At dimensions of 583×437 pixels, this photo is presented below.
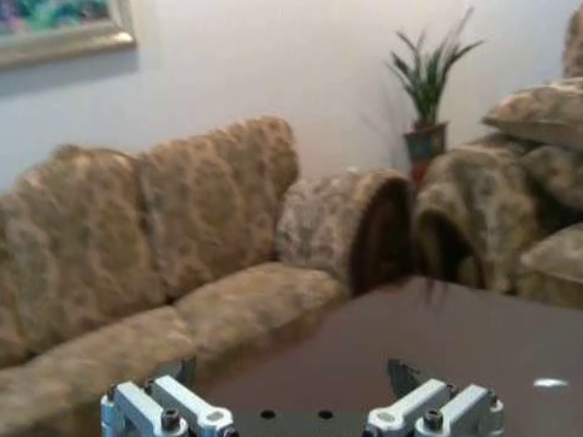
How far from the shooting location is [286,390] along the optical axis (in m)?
0.627

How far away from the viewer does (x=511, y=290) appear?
3.671 feet

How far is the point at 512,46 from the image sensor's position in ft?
8.562

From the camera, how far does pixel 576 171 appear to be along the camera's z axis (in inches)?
45.21

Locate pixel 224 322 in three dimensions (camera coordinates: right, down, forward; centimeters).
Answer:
(-20.8, 24.1, 119.9)

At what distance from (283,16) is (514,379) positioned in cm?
200.5

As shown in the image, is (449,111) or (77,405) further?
(449,111)

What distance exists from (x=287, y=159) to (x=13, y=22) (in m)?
1.303

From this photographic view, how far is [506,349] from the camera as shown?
22.65 inches

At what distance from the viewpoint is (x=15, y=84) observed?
169.1 cm

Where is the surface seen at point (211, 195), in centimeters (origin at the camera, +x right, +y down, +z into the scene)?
(-35.5, -7.4, 171.9)

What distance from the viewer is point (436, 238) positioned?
133.9 cm

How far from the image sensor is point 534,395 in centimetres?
47.3

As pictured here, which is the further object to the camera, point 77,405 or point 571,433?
point 77,405

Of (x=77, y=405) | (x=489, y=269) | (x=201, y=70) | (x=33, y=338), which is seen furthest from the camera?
(x=201, y=70)

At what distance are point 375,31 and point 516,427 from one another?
90.81 inches

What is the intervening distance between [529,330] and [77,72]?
1.922 m

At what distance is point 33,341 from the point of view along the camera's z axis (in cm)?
140.2

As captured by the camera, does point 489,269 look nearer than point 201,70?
Yes

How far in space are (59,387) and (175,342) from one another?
31.8 cm

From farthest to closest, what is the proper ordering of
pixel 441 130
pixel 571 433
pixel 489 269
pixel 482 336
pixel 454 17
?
pixel 454 17
pixel 441 130
pixel 489 269
pixel 482 336
pixel 571 433

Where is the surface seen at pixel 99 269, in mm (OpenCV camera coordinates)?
(-774, 153, 1528)

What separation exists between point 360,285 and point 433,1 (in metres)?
1.932
